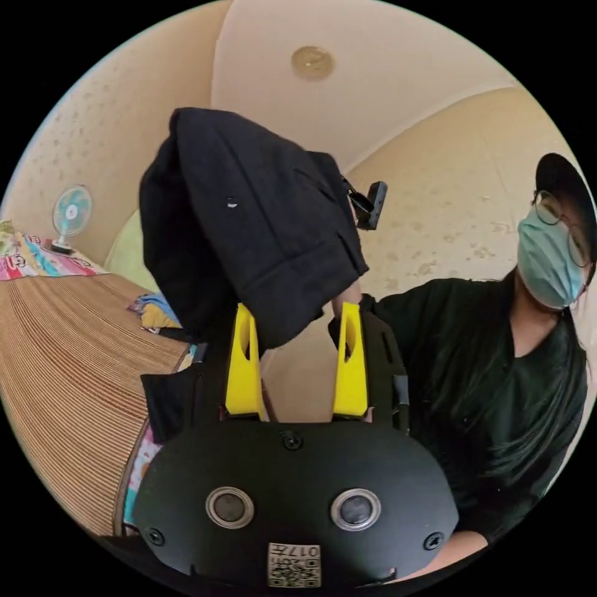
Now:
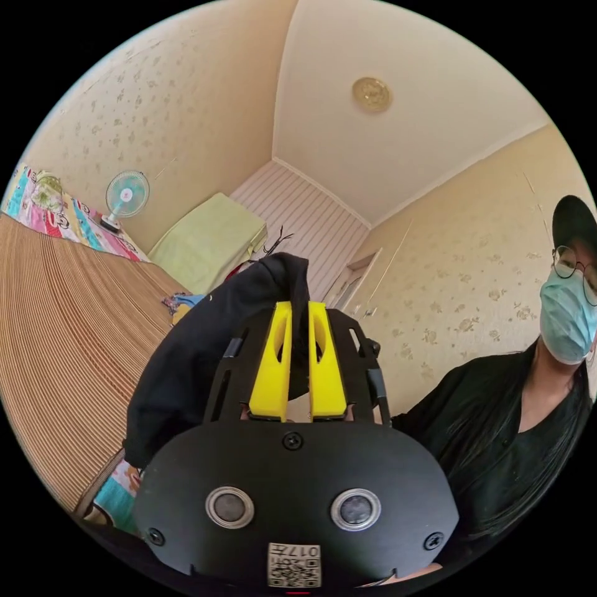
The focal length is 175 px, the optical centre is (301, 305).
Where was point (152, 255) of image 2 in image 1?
[107, 265]
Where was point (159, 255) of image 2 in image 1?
[114, 263]
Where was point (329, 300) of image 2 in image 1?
hidden
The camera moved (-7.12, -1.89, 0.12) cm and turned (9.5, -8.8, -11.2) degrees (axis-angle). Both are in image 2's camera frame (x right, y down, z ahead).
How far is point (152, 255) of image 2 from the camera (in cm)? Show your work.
Same point in image 1: (107, 265)
Lens distortion: too large to triangulate
Estimated depth: about 153.2 cm
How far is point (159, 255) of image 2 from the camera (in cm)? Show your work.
Same point in image 1: (114, 263)
Lens distortion: too large to triangulate
Estimated depth: about 158.5 cm
